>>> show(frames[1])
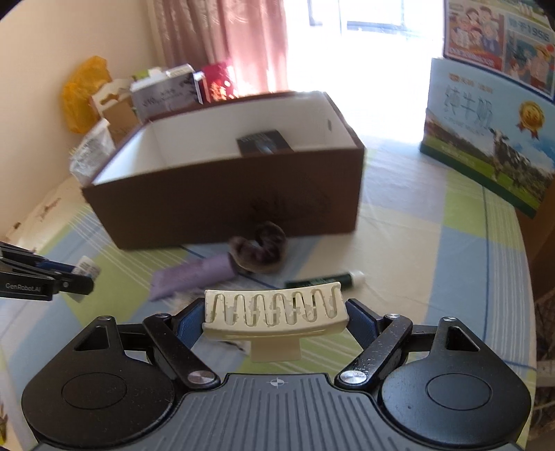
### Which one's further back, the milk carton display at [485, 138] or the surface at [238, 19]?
surface at [238, 19]

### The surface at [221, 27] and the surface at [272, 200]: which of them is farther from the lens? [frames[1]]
surface at [221, 27]

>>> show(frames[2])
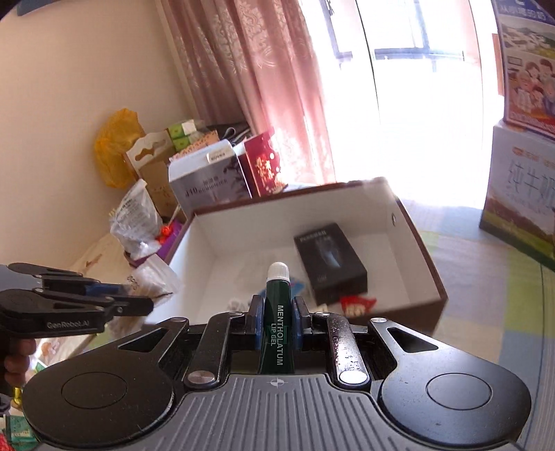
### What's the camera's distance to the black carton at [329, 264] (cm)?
36.6

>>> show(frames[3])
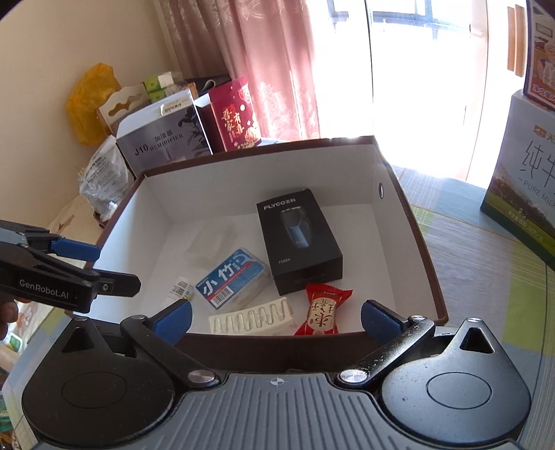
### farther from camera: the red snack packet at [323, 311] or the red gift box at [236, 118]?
red gift box

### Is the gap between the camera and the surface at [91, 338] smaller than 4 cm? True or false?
False

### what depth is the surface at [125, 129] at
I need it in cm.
32.8

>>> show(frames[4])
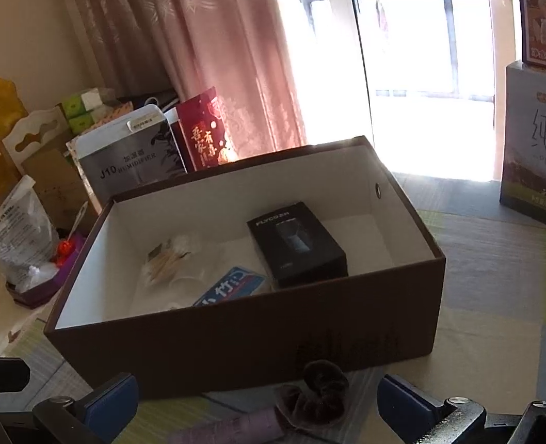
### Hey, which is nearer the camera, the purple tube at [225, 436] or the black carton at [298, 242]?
purple tube

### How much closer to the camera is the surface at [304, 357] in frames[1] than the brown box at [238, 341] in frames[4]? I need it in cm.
7.8

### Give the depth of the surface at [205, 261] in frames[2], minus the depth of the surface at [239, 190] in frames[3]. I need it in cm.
9.7

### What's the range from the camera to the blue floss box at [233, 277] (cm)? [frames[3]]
29.8

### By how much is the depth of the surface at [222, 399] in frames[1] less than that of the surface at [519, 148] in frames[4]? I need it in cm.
37.4

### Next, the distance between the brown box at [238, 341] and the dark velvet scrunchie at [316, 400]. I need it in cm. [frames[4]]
7.9

